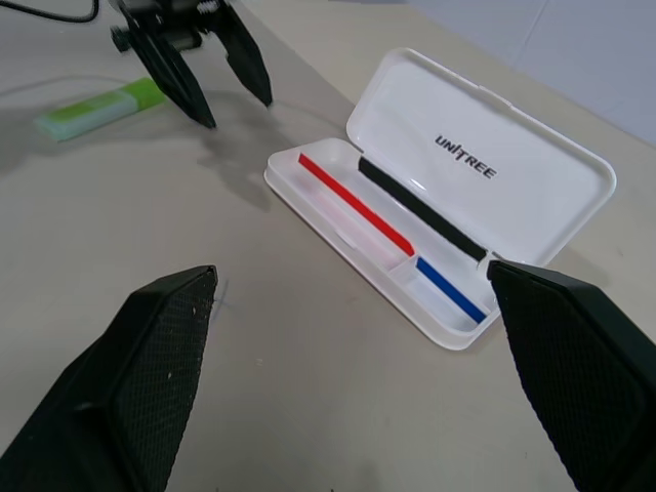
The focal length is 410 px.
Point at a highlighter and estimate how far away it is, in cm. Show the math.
Pixel: (97, 112)
Edges: (95, 96), (106, 124)
Size in pixels = sqrt((106 - 95)^2 + (124 - 96)^2) = 30 px
Real size: about 2.5 cm
Distance = focal length * real size / size in pixels = 410 * 2.5 / 30 = 34.2 cm
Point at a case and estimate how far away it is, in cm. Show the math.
Pixel: (513, 174)
Edges: (355, 268), (509, 103)
Size in pixels = sqrt((509 - 355)^2 + (268 - 103)^2) = 226 px
Real size: about 15.0 cm
Distance = focal length * real size / size in pixels = 410 * 15.0 / 226 = 27.2 cm
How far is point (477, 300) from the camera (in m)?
0.277
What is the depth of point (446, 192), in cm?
30.7
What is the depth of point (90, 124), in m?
0.318
